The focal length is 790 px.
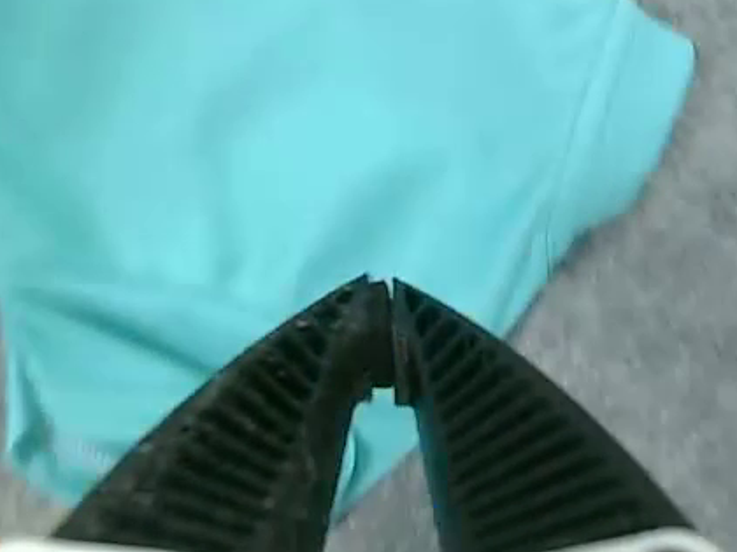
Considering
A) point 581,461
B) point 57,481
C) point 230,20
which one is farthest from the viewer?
point 57,481

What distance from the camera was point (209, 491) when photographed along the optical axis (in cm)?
9.2

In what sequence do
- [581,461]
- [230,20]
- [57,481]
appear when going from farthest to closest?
[57,481], [230,20], [581,461]

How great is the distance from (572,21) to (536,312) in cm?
9.0

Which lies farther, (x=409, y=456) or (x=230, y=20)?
(x=409, y=456)

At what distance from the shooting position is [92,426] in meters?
0.248

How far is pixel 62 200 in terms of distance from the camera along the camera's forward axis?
0.230m

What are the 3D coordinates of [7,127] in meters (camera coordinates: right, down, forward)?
(-0.099, -0.041, 0.223)

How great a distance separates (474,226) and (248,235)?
2.67 inches

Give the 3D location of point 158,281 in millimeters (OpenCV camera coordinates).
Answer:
(-61, 1, 238)

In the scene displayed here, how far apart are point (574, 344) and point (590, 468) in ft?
0.556

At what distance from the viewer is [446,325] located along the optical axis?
0.121 m

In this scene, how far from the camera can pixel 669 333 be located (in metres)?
0.257

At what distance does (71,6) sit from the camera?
21.5 centimetres

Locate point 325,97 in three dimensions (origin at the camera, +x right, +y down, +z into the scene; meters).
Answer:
(-0.012, -0.051, 0.227)

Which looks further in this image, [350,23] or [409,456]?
[409,456]

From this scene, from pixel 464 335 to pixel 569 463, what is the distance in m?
0.029

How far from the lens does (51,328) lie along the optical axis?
239 millimetres

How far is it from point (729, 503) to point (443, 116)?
168 mm

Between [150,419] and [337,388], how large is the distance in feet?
0.486

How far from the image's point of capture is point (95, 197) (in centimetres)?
23.0

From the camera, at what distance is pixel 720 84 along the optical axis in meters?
0.237

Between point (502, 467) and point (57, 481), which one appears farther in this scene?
point (57, 481)
